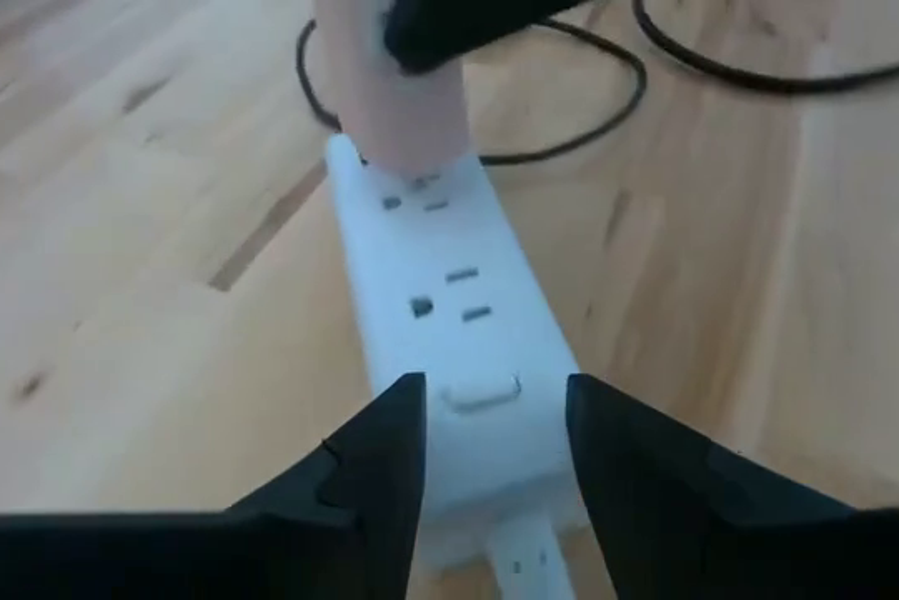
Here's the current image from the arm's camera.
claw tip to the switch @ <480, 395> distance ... 0.2 in
